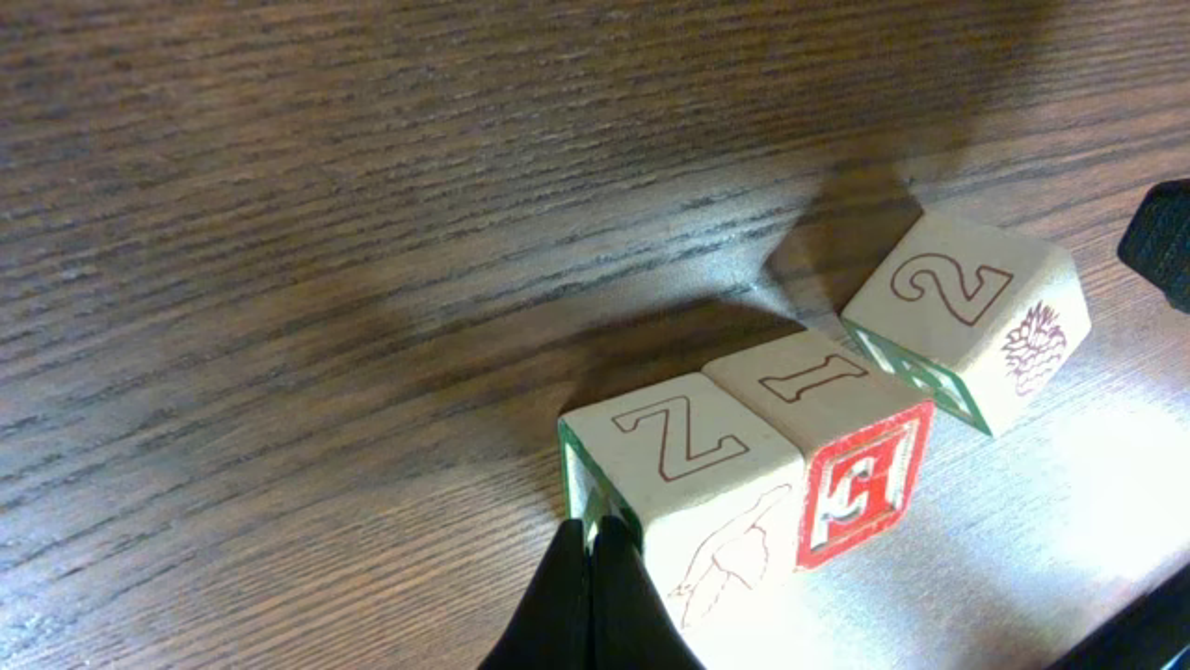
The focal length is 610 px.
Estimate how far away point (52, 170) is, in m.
0.064
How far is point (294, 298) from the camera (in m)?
0.080
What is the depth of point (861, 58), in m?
0.107
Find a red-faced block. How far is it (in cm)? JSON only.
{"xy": [852, 417], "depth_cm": 10.3}
